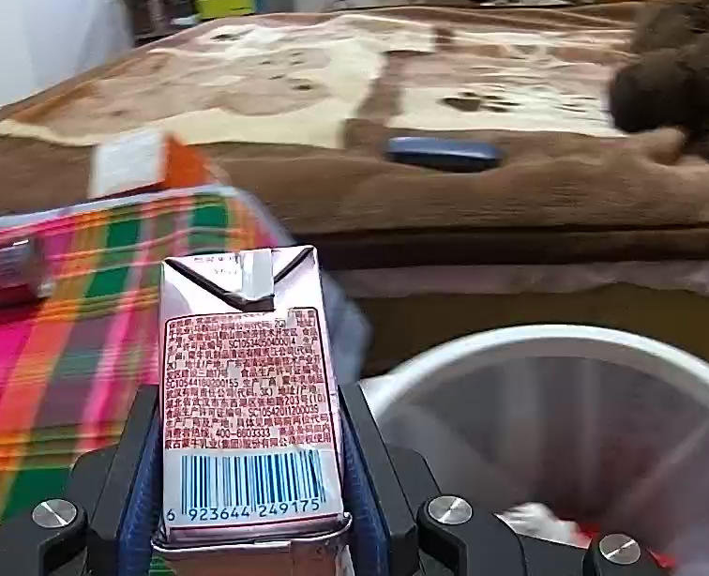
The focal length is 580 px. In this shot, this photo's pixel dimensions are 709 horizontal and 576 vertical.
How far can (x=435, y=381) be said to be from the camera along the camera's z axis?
0.304 meters

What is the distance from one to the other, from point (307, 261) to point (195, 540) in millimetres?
66

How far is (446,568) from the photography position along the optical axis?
0.076 meters

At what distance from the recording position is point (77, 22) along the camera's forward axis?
196.7 centimetres

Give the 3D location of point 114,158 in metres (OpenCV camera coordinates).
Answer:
(-0.239, -0.132, 0.541)

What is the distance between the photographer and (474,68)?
3.637 feet

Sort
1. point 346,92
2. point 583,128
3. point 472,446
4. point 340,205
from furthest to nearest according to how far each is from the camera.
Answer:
point 346,92 > point 583,128 > point 340,205 > point 472,446

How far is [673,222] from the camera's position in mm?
549

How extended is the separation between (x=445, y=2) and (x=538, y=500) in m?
2.181

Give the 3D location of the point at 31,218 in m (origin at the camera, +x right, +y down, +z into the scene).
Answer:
(-0.309, -0.067, 0.495)

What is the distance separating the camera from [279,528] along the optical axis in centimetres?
8.9

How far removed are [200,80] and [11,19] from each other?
3.650 feet

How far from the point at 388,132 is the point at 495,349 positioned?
53.3 cm

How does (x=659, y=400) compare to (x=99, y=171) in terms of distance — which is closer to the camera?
(x=659, y=400)

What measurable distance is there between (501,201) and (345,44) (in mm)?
878

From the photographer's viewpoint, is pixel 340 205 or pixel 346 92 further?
pixel 346 92

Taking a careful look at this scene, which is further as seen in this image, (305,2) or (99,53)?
(305,2)

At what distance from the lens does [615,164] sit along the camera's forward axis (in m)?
0.596

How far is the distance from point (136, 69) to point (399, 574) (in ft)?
4.418

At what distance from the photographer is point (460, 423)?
0.326 meters

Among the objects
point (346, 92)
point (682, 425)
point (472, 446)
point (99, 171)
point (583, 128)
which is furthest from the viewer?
point (346, 92)

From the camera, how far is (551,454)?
346mm

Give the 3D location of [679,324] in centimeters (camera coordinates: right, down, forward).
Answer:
(37.0, 4.3, 58.0)
